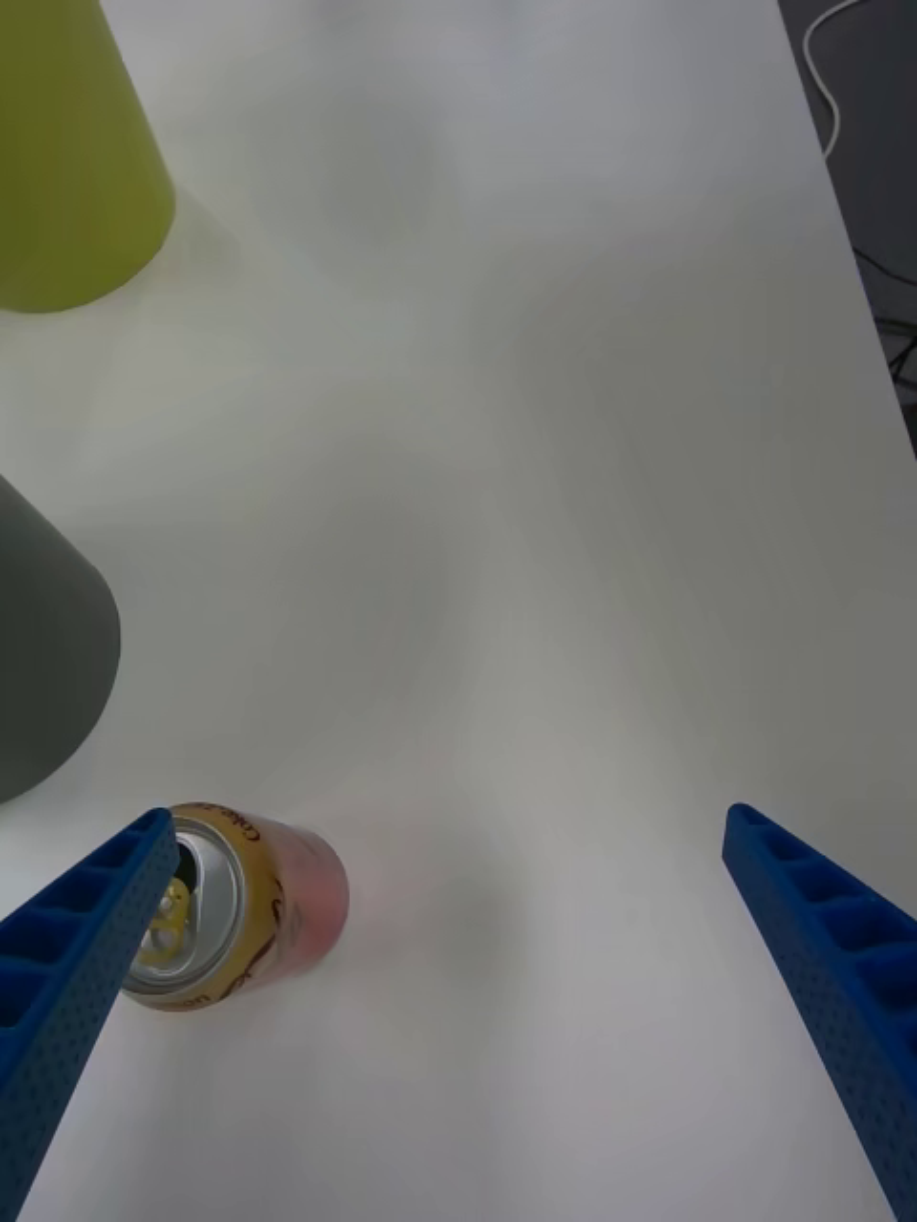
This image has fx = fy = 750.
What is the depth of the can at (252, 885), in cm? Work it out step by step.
Actual size ≈ 6.0 cm
Endpoints: (221, 999), (271, 820)
Apparent size = sqrt((271 - 221)^2 + (999 - 820)^2) = 186 px
Distance = focal length * actual size / apparent size = 750 * 6.0 / 186 = 24.2 cm
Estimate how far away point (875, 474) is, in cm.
40.7
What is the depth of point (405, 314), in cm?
47.0
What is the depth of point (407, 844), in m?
0.35
